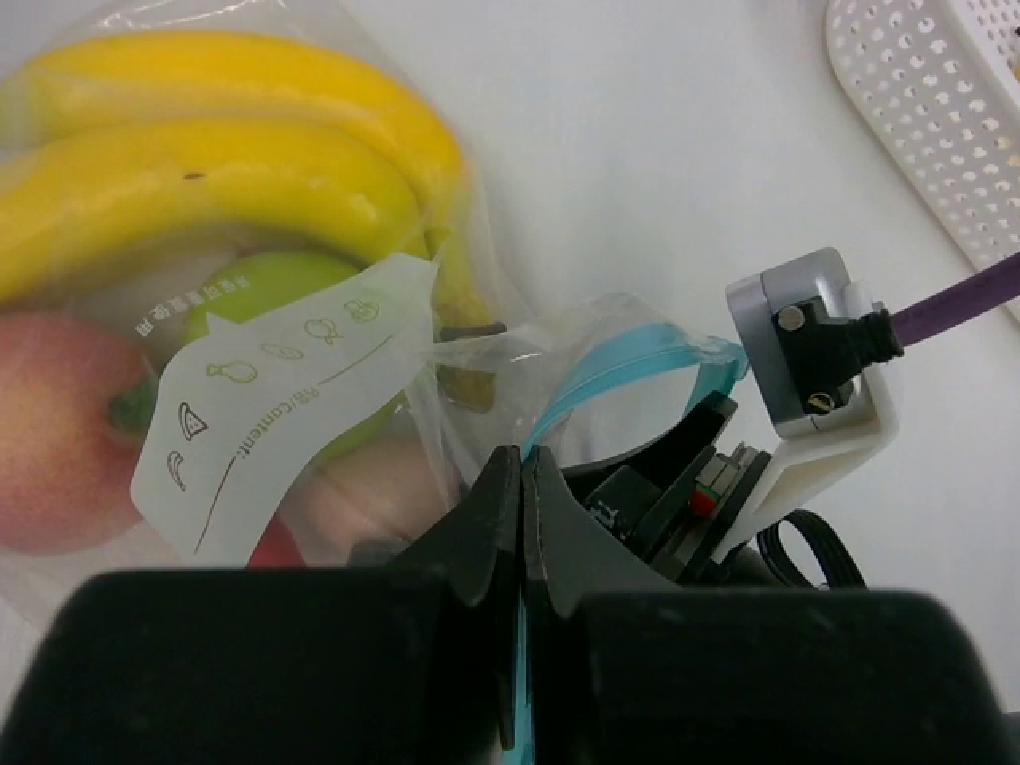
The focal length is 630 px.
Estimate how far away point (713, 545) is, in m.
0.15
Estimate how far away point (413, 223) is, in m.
0.24
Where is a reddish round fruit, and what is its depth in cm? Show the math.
Position in the image: (66, 461)
Edge pixels: (73, 317), (73, 550)
Size in the image = 550 - 317 = 233 px
Real size ≈ 7.8 cm
Distance from the camera = focal length * real size / size in the image = 630 * 7.8 / 233 = 21.1 cm
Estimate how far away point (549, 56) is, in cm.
29.6
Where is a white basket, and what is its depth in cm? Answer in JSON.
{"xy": [926, 67], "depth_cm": 30.1}
